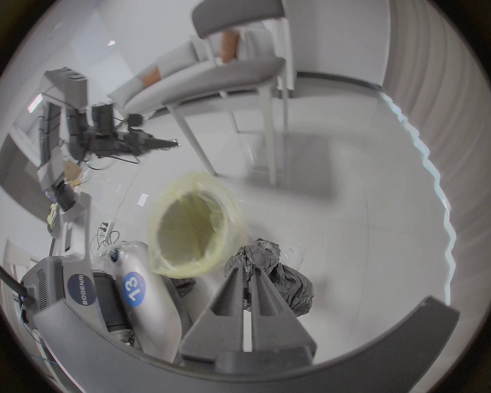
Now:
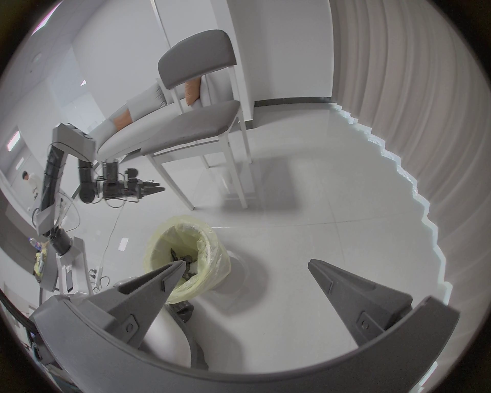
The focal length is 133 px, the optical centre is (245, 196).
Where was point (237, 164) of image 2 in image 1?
[274, 132]
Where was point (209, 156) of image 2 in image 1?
[241, 120]
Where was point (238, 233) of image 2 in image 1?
[259, 212]
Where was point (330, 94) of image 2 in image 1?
[381, 82]
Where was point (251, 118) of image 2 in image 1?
[292, 87]
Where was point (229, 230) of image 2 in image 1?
[250, 205]
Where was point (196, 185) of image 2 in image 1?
[221, 150]
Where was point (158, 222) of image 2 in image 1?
[174, 184]
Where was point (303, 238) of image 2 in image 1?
[330, 233]
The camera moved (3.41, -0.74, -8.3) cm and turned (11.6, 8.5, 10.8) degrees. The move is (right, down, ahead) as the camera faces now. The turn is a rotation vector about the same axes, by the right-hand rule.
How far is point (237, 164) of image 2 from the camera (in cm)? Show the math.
Match in image 1: (274, 132)
Lens distortion: too large to triangulate
Depth by eye ≈ 93.6 cm
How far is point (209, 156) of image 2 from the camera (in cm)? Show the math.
Match in image 1: (241, 120)
Lens distortion: too large to triangulate
Depth by eye ≈ 108.7 cm
